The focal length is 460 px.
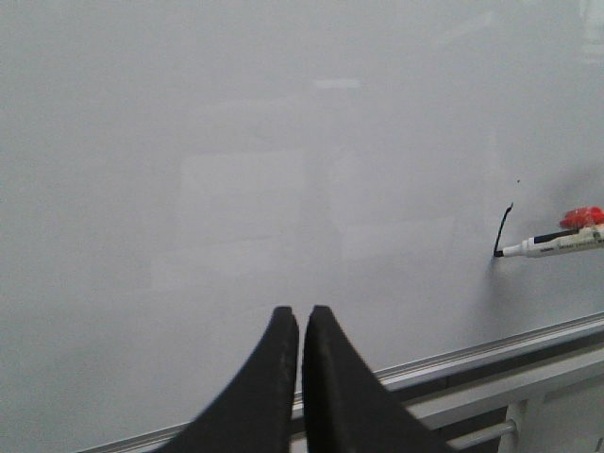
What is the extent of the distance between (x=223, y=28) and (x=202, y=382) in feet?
0.68

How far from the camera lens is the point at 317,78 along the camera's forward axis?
0.808 feet

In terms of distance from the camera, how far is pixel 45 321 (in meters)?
0.24

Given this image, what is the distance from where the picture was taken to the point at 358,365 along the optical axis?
0.279 feet

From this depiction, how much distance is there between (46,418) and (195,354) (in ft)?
0.28

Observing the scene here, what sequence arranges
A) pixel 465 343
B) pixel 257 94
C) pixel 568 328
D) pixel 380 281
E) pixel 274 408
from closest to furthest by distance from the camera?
1. pixel 274 408
2. pixel 257 94
3. pixel 380 281
4. pixel 465 343
5. pixel 568 328

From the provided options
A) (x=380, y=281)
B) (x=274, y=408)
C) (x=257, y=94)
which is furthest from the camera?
(x=380, y=281)

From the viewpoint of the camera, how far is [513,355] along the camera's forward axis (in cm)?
38.4

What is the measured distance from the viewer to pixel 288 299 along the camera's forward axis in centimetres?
29.1

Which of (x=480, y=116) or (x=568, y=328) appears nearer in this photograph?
(x=480, y=116)

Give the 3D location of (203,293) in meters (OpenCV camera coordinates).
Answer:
(-0.057, 0.050, 0.269)

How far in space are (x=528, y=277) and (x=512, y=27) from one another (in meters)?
0.19

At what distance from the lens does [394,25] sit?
25.0 centimetres

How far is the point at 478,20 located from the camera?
26.7 cm

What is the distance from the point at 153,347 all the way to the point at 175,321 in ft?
0.07

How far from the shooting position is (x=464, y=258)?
0.33 meters

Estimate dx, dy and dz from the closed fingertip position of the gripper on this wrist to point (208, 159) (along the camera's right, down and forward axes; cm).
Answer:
(-4.9, -5.8, 12.5)

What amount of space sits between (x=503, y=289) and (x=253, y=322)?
19.6cm

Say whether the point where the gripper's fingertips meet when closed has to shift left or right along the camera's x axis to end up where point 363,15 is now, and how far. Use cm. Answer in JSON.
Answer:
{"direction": "right", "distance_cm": 3.2}

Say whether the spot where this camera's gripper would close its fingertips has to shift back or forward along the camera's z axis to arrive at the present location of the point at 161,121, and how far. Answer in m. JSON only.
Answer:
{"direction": "forward", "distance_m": 0.111}

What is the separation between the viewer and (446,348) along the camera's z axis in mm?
360

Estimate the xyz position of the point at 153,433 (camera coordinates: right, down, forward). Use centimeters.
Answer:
(-9.3, 14.1, 29.2)

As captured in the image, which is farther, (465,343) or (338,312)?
(465,343)

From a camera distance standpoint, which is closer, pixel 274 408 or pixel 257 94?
pixel 274 408

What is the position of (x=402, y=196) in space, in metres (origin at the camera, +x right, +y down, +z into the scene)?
(0.063, -0.007, 0.293)

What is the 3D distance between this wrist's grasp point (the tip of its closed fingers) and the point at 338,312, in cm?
19.8
